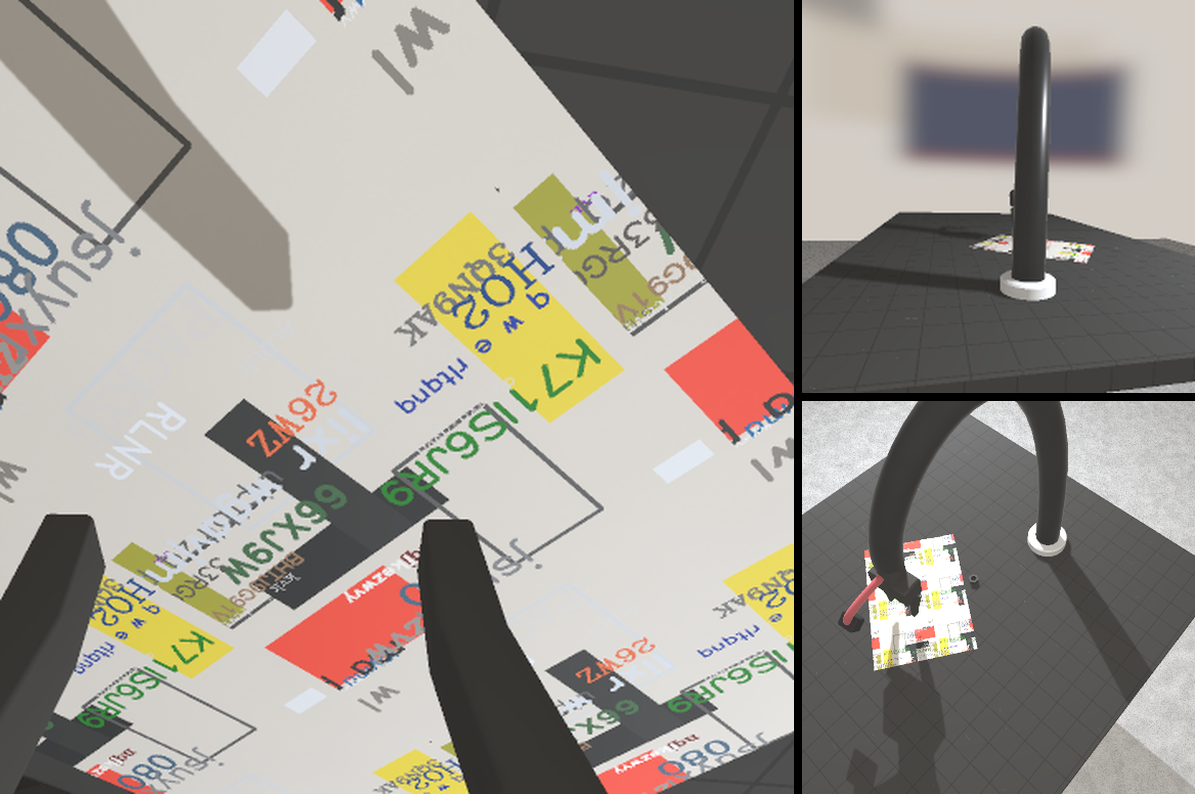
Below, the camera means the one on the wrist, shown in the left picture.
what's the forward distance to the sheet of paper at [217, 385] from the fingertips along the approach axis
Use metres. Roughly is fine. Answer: 0.03 metres.
